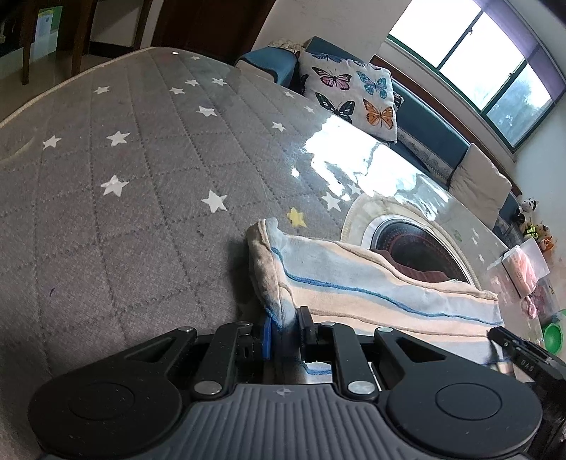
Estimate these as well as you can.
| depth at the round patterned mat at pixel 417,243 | 32.9 cm |
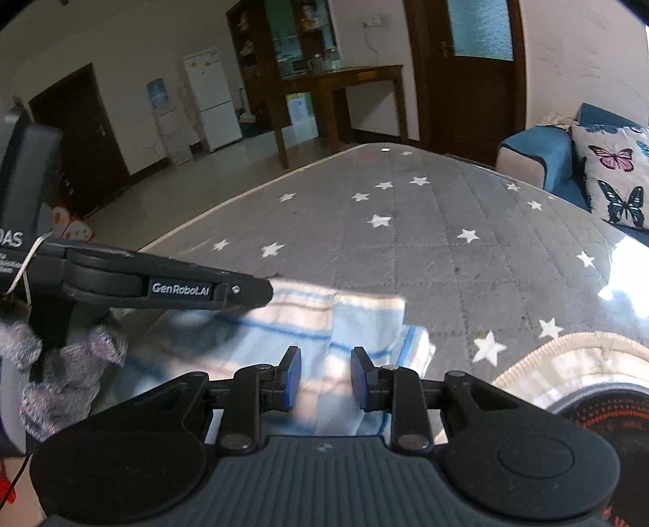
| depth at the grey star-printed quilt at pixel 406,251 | 28.0 cm |
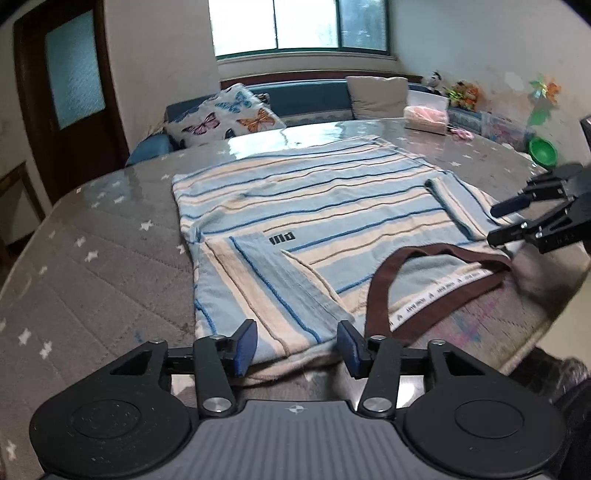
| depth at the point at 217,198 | 35.0 cm |
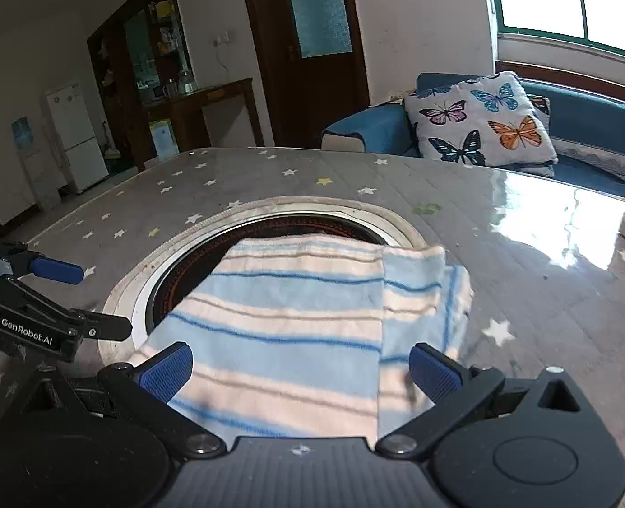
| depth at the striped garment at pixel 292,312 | 22.9 cm |
